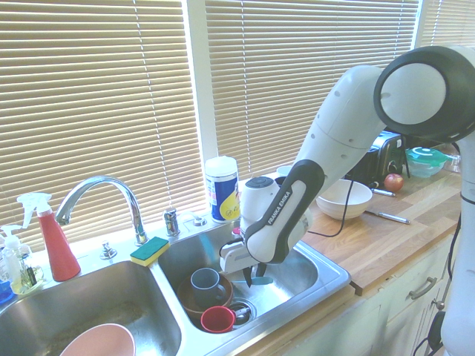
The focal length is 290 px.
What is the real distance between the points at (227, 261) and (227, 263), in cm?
0.7
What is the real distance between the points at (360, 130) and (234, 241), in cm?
41.9
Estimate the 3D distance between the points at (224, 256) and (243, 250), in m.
0.051
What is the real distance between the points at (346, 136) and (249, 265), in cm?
45.7
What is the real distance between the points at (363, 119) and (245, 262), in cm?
48.2
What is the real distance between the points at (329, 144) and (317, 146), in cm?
2.0
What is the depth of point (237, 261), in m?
0.756
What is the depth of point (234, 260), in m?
0.750
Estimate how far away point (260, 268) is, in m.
0.821
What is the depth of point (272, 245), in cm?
57.1
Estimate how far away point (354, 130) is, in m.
0.459
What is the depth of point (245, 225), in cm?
72.1
